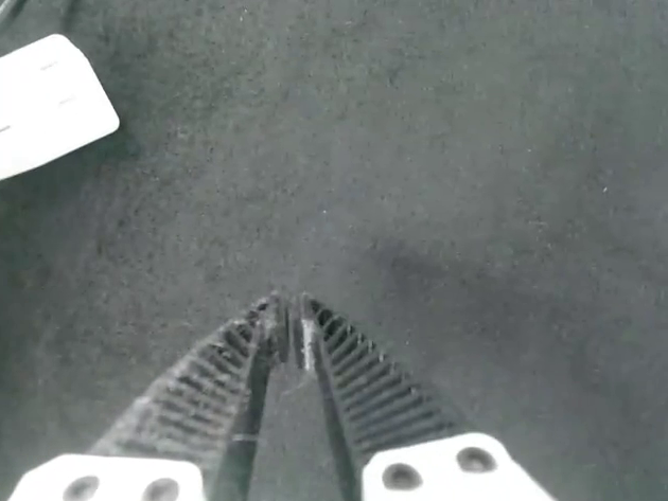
which nearer pixel column 602, row 54 or pixel column 27, row 244: Pixel column 27, row 244
pixel column 301, row 65 camera distance: 0.180 m
pixel column 119, row 111 distance from viewpoint: 0.172 m
camera depth of pixel column 85, row 436: 0.173 m
direct distance pixel column 200, row 215–pixel column 251, row 196: 0.020 m
pixel column 251, row 196 range from camera: 0.179 m
est. distance pixel column 85, row 436 to pixel column 27, row 244: 0.072 m
